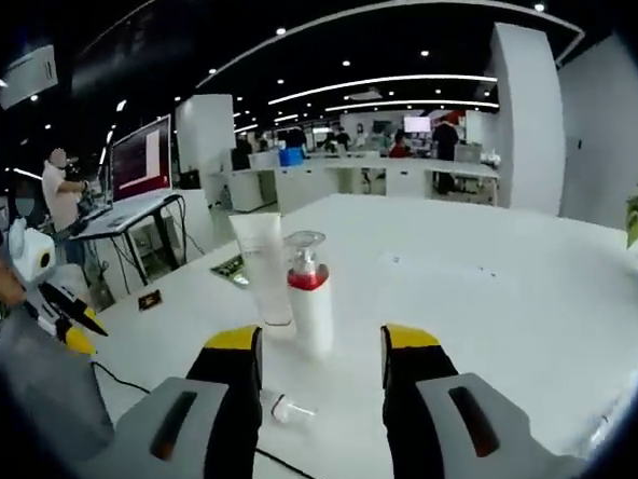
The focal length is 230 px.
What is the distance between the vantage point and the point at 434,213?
2.462 ft

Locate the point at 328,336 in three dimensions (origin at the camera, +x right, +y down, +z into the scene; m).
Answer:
(0.011, 0.120, 0.266)

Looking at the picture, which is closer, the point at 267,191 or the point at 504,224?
the point at 504,224

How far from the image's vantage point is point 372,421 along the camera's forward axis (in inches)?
7.04

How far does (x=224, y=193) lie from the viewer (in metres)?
4.216

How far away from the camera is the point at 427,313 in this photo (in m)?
0.320

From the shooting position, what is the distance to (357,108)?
4.973 metres

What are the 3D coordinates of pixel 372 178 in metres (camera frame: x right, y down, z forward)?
(1.112, -1.265, 4.547)

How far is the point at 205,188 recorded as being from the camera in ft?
13.506

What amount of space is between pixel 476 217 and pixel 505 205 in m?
2.014

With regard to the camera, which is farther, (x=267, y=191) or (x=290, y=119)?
(x=290, y=119)

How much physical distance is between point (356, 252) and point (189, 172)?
469.1cm

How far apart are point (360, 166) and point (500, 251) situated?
218.5cm

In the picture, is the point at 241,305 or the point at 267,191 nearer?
the point at 241,305

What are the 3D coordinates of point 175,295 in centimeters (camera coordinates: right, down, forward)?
(-31.7, 12.6, 42.2)

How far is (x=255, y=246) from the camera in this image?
0.817 ft

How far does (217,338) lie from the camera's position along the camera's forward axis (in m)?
0.085

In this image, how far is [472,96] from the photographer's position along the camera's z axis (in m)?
3.789

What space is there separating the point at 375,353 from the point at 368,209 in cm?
64.8

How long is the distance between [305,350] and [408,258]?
0.320 meters

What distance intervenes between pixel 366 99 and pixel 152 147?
18.465 ft

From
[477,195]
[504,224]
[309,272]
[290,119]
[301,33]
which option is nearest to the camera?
[309,272]

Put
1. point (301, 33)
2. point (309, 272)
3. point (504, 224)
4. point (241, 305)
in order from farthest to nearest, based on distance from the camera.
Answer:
point (301, 33) → point (504, 224) → point (241, 305) → point (309, 272)
